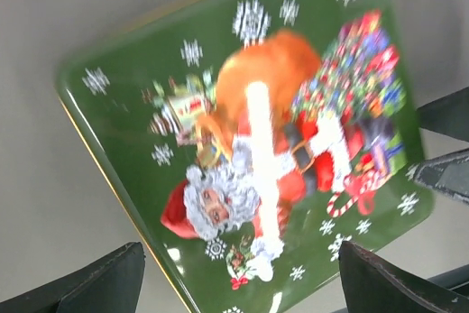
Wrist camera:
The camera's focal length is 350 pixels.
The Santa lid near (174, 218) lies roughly 4 centimeters from the fingertips.
